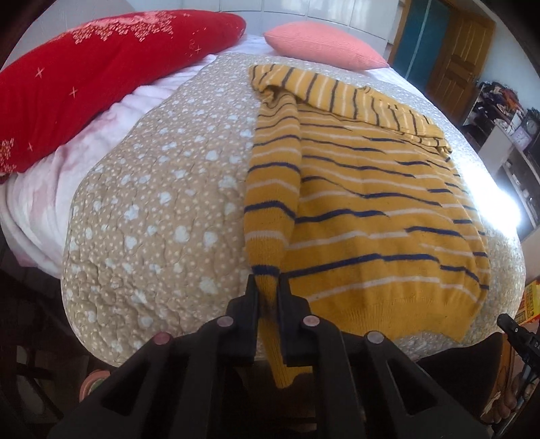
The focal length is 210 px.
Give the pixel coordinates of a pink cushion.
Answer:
(320, 44)

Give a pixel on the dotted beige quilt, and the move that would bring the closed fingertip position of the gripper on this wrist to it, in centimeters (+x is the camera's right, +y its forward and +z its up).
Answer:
(151, 203), offset (-10.3, 3.4, 5.6)

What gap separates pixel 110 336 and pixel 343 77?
2.245ft

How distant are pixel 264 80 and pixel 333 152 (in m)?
0.202

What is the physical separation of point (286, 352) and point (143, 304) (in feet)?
0.440

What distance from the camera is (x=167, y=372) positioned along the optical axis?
0.169 ft

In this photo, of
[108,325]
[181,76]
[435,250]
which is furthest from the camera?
[181,76]

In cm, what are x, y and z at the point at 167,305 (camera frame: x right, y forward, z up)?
(-7.7, 14.0, -6.1)

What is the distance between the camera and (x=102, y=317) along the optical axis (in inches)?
4.95

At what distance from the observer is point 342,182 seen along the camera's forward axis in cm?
18.3

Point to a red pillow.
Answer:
(101,68)

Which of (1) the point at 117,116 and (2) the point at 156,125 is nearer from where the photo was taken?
(2) the point at 156,125

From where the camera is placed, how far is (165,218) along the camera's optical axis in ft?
0.527

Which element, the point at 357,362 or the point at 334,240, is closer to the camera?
the point at 357,362

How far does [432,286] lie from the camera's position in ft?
0.423

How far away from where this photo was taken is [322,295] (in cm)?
12.5

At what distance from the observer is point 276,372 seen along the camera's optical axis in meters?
0.092

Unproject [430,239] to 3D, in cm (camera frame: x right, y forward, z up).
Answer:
(15.9, 15.7, -1.3)

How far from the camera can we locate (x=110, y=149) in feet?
0.712

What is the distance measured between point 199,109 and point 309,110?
166mm
